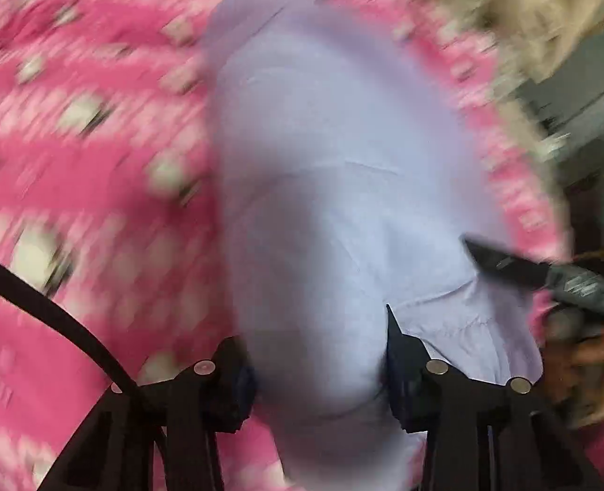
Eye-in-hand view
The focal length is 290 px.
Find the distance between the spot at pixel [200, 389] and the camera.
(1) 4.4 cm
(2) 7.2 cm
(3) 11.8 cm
(2) 7.2 cm
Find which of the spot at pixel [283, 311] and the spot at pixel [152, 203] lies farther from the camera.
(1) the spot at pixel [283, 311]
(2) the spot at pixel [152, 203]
(2) the spot at pixel [152, 203]
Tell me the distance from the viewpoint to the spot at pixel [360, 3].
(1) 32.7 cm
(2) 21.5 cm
(1) 32.7 cm
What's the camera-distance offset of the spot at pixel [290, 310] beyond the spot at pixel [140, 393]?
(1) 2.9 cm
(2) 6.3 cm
(1) 2.9 cm
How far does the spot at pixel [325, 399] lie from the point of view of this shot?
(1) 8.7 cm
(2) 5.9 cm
(1) 8.7 cm
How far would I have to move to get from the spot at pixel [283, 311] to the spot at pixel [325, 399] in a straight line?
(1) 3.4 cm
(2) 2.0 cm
(1) 3.4 cm
